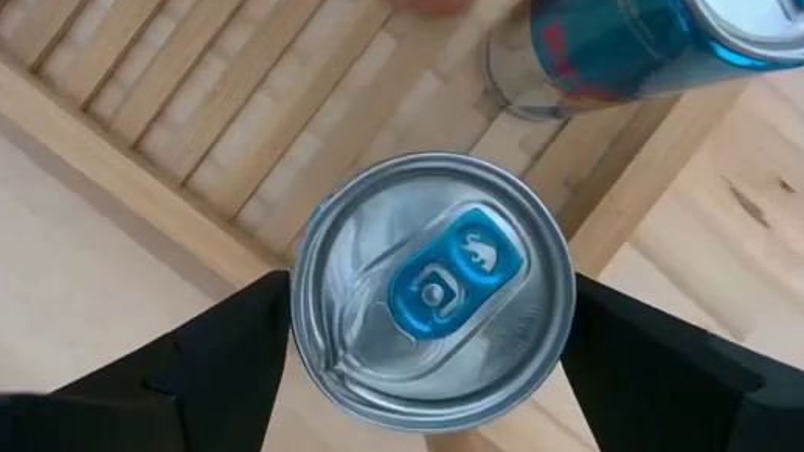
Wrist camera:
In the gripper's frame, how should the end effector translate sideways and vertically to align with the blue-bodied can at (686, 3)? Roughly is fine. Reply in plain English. In the gripper's frame, pointing the fingers straight at the blue-bodied can at (686, 3) calls for a shift of 5 centimeters to the right and 6 centimeters up.
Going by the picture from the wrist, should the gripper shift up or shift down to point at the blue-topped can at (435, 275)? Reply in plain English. Head up to aim at the blue-topped can at (435, 275).
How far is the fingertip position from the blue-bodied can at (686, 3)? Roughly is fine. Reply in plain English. It measures 8 centimeters.
